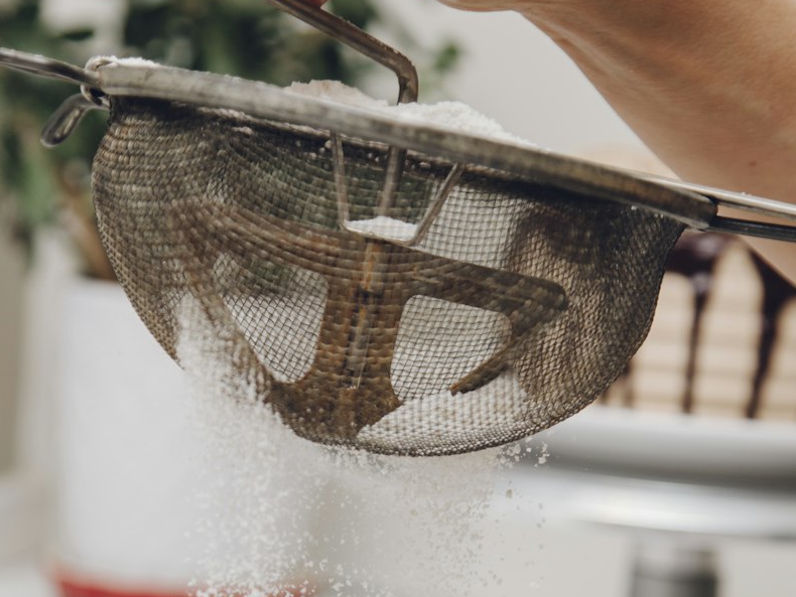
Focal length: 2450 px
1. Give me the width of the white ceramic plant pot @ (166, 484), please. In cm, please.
11.5 centimeters.
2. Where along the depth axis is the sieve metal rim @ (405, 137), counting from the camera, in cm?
60.5 centimeters.
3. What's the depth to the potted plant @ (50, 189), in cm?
115.3 centimeters.
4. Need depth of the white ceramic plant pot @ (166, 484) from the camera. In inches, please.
44.8 inches.
